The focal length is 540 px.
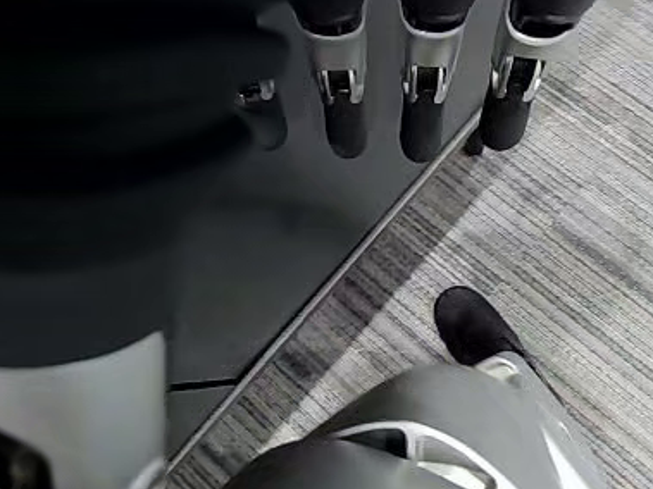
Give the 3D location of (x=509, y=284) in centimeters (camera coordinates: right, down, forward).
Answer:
(20.2, 4.4, 57.8)

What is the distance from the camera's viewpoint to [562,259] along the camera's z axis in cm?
57.4

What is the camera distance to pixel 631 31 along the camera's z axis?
62.8 cm

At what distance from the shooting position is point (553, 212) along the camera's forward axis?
59.0cm

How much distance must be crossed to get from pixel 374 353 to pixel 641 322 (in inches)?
11.37

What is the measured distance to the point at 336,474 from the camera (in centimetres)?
11.0

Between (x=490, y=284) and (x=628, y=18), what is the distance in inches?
14.46

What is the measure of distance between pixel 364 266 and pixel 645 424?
1.115 feet

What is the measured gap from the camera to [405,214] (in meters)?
0.622

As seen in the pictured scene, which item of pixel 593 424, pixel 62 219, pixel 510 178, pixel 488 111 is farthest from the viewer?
pixel 510 178

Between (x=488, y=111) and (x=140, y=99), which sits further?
(x=488, y=111)

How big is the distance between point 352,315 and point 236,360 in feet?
0.927

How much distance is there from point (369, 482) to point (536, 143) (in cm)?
58.2

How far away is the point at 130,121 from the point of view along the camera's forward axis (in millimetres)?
58

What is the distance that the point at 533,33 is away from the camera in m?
0.110

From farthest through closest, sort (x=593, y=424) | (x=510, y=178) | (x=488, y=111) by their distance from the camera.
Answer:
(x=510, y=178)
(x=593, y=424)
(x=488, y=111)

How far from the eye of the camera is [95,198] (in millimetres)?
58

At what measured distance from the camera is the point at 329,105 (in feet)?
0.521

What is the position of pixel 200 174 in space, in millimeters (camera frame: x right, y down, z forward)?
(-15, -8, 66)

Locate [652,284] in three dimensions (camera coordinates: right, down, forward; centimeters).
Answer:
(35.0, 4.2, 54.8)

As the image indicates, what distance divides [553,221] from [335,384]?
30.6 cm

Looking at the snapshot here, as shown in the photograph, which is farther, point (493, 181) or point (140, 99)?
point (493, 181)

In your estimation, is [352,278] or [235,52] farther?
[352,278]
